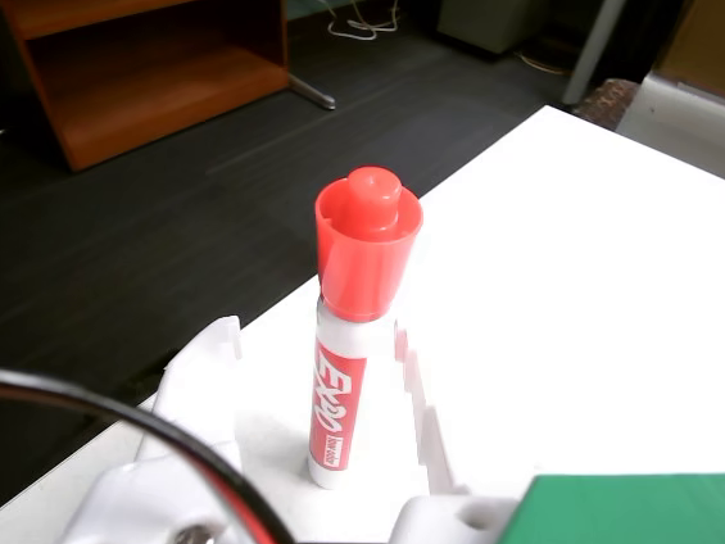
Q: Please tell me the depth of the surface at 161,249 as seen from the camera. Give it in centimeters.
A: Somewhere near 101.2 cm.
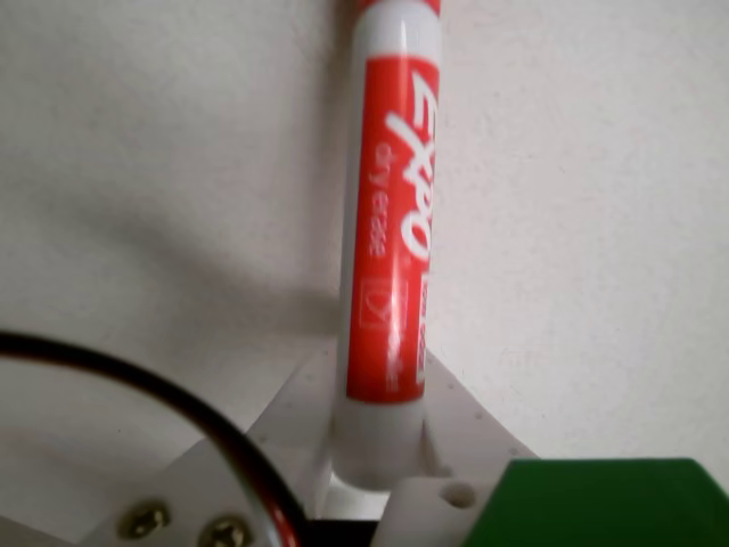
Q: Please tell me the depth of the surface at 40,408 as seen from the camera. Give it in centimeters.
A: Somewhere near 13.5 cm.
